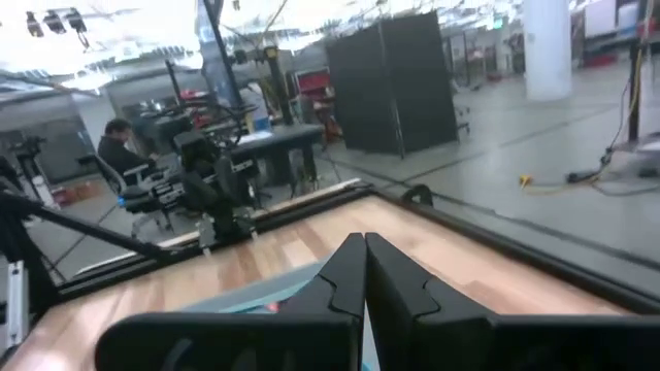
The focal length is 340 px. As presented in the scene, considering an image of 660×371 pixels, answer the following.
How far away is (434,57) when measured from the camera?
4174 mm

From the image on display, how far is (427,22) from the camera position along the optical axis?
408.5 centimetres

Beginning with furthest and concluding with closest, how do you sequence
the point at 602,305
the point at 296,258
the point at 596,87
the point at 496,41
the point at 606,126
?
the point at 496,41 → the point at 596,87 → the point at 606,126 → the point at 296,258 → the point at 602,305

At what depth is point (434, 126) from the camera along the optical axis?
436.6 centimetres

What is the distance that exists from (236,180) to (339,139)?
472.5 centimetres

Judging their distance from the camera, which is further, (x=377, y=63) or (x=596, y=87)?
(x=596, y=87)

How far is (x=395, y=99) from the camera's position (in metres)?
4.169

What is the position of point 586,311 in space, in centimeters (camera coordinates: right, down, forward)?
(27.7, 13.5, 36.0)

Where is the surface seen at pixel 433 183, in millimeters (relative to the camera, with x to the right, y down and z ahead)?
(1045, -33, 3411)

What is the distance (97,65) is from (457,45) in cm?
497.8

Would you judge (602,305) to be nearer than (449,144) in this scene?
Yes

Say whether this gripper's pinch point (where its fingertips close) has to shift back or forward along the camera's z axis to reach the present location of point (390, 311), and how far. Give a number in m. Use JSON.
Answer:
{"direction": "back", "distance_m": 0.035}

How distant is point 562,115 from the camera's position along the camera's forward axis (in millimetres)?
4418

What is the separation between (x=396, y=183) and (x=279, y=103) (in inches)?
79.88

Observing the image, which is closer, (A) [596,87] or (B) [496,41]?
(A) [596,87]

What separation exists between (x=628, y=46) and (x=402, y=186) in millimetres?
2084

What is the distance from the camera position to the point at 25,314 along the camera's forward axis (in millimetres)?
585

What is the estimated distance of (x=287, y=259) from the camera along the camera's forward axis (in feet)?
2.059

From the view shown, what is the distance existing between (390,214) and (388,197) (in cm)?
8.2

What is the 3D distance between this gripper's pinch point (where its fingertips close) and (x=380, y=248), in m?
0.018

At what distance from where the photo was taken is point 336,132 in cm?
521.5

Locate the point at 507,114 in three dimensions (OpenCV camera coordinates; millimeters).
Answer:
(2779, -1136, 5236)

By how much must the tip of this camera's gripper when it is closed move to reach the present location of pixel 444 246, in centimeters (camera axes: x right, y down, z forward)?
(17.6, 7.9, 43.8)

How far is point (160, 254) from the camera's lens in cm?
72.0

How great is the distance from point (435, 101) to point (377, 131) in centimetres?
82.6

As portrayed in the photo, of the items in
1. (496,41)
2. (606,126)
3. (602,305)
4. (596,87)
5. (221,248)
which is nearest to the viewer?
(602,305)

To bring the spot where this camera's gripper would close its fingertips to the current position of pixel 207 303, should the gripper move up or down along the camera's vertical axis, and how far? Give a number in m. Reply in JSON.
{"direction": "down", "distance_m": 0.160}
